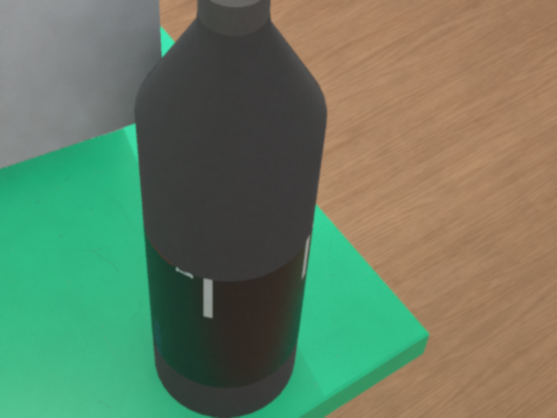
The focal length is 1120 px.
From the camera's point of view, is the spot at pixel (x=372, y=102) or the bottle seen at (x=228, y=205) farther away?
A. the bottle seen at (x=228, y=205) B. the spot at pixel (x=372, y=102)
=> B.
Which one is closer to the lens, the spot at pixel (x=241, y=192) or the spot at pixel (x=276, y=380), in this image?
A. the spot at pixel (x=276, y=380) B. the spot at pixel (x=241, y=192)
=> B.
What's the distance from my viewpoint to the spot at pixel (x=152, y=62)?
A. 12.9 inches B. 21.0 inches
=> B.
